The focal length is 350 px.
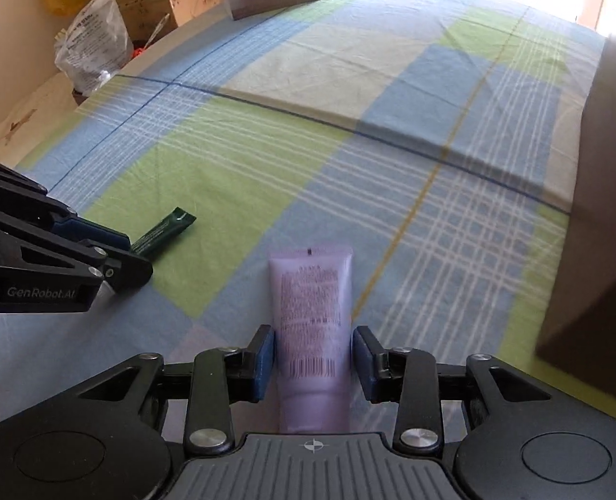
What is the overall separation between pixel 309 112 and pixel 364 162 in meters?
0.07

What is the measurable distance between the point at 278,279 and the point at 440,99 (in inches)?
8.57

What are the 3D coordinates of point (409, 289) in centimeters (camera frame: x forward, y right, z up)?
(18.4, 5.3, -2.1)

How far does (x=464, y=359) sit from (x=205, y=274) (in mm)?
148

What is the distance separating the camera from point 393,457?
5.3 cm

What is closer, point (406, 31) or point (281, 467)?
point (281, 467)

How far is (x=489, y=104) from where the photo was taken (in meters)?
0.26

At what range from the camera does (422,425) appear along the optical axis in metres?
0.06

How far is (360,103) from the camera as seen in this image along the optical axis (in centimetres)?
27.6

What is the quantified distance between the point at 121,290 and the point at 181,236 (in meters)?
0.05

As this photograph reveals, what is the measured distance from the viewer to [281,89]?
301mm

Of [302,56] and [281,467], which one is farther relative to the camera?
[302,56]

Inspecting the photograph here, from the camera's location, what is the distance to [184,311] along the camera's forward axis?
19.2 centimetres

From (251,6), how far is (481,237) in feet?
1.40

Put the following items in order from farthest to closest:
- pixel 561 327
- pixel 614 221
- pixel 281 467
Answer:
1. pixel 561 327
2. pixel 614 221
3. pixel 281 467

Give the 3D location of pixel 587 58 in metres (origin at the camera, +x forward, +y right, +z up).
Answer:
(0.304, 0.353, 0.242)

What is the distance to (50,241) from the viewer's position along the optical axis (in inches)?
4.88

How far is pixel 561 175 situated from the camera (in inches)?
8.38

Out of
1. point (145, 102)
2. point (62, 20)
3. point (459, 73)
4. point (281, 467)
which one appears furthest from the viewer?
point (62, 20)

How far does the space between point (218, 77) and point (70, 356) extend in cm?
29.1

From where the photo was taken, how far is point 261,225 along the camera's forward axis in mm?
219

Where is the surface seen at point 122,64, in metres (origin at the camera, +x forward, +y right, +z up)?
(0.906, -0.577, 0.574)

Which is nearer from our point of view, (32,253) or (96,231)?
(32,253)
